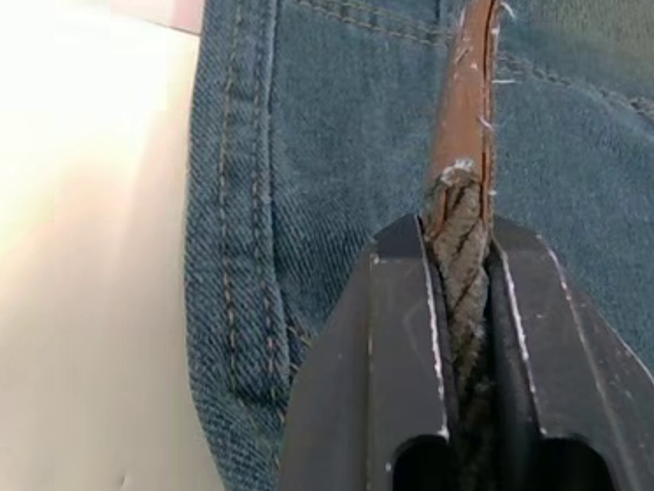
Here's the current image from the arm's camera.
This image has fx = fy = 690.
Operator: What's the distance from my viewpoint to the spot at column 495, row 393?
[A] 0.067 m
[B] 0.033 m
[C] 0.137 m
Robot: A
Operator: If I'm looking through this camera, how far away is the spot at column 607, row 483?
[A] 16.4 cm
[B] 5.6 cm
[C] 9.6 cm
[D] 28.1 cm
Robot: B
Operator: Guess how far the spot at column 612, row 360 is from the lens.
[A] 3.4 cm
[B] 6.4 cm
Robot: B
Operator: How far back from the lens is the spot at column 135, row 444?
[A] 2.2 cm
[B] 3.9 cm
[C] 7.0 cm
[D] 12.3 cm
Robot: D
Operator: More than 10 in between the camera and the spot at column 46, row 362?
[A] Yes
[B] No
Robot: B
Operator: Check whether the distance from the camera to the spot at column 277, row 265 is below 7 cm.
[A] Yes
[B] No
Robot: B
